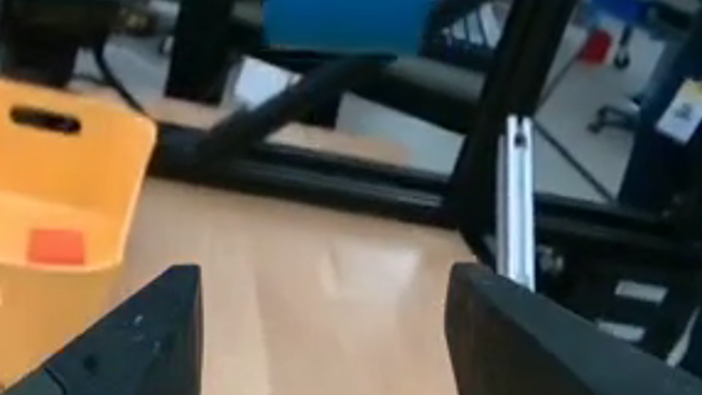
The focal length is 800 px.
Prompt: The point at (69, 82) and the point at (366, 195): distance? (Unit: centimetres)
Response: ~24.7 cm.

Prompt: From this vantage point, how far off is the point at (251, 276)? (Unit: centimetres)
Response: ~51.0 cm.

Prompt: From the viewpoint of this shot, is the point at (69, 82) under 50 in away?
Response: Yes.

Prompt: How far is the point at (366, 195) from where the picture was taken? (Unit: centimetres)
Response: ~63.8 cm.

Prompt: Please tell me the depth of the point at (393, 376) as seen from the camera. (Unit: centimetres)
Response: ~46.3 cm.

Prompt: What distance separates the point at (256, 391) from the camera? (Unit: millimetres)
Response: ~411 mm.

